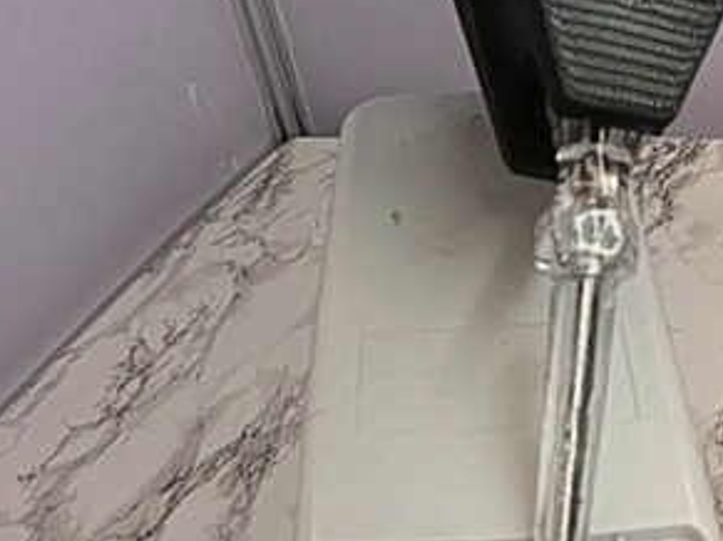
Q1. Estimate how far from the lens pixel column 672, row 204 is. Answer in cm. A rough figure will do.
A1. 58 cm.

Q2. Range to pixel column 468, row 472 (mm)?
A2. 104 mm.

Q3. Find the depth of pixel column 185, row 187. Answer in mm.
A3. 798 mm.

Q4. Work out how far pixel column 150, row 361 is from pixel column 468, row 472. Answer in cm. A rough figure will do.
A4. 52 cm.

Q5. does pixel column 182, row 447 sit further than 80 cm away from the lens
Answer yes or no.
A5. No.

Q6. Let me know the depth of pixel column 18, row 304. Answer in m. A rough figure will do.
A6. 0.64 m.

